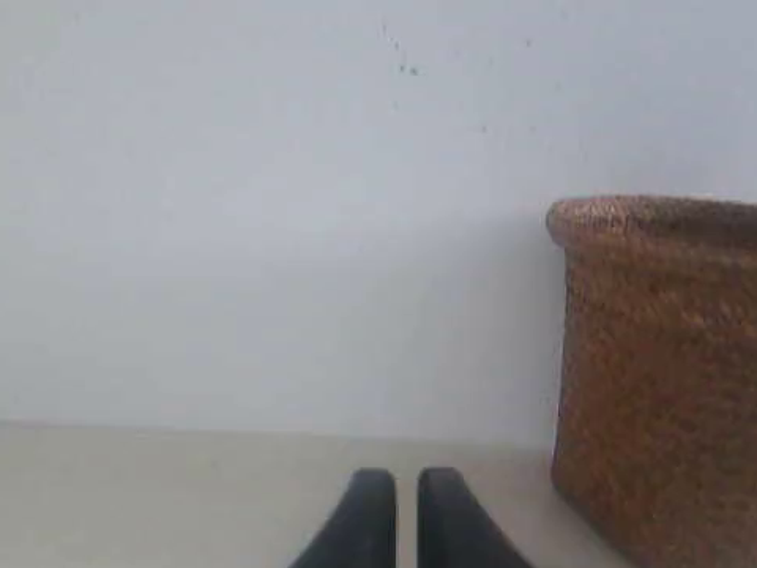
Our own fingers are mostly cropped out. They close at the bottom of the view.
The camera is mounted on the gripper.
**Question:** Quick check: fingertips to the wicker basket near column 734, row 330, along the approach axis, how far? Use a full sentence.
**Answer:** In the gripper's forward direction, the gap from the tips to the wicker basket near column 734, row 330 measures 33.1 cm.

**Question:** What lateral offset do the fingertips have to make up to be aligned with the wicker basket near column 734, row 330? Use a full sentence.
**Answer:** The left-right offset of the wicker basket near column 734, row 330 with respect to the end effector is 18.8 cm right.

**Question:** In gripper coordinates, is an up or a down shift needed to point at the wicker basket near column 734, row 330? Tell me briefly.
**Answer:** Move the gripper down.

